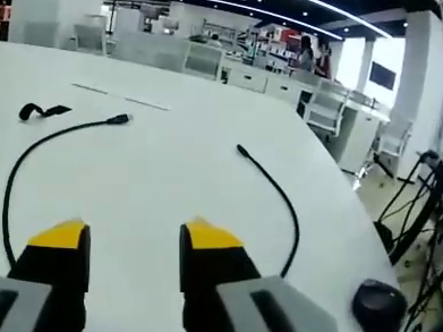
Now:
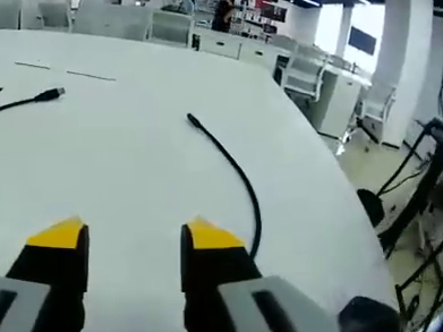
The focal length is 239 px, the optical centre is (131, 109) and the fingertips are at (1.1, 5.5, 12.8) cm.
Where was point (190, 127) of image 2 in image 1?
[240, 157]
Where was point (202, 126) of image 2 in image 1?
[251, 157]
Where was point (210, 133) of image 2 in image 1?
[259, 164]
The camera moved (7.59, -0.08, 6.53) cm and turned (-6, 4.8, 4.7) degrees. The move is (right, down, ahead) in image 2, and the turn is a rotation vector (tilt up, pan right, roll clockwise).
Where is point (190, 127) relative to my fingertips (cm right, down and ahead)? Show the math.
Match in image 1: (240, 157)
Lens distortion: too large to triangulate
Estimated depth ≈ 35.2 cm
Right of the camera ≈ 9.0 cm
Down from the camera ≈ 2.7 cm
Offset = (right, down, depth) - fingertips = (9.0, 2.7, 35.2) - (1.1, 5.5, 12.8) = (7.9, -2.8, 22.4) cm
Between the fingers? no
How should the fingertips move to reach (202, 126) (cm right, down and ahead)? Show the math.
Match in image 1: (251, 157)
Lens distortion: too large to triangulate
Estimated depth ≈ 34.4 cm
Right of the camera ≈ 10.5 cm
Down from the camera ≈ 2.5 cm
Offset = (right, down, depth) - fingertips = (10.5, 2.5, 34.4) - (1.1, 5.5, 12.8) = (9.4, -3.0, 21.6) cm
Between the fingers? no
